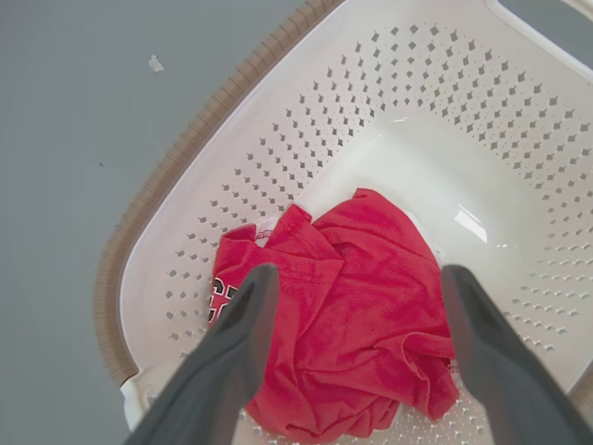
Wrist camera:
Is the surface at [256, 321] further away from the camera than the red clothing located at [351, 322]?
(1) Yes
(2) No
2

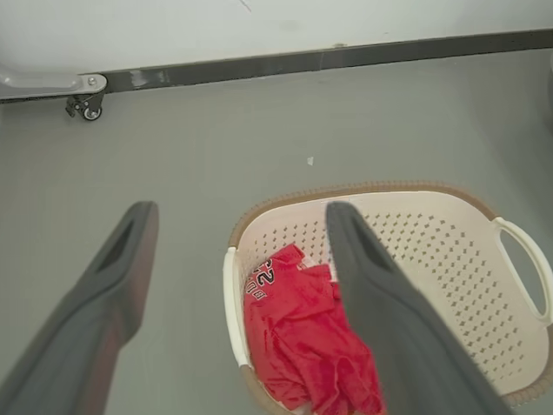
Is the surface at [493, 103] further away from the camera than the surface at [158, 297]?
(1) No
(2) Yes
2

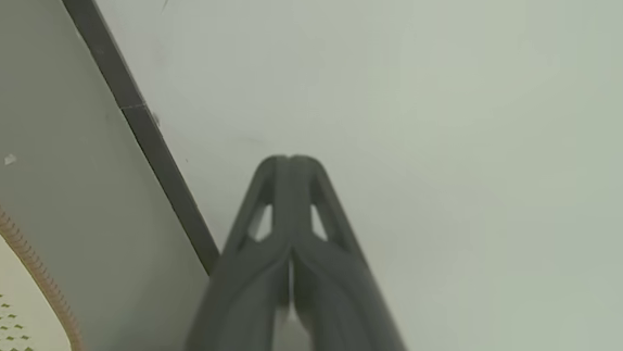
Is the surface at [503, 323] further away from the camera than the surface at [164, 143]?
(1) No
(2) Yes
2

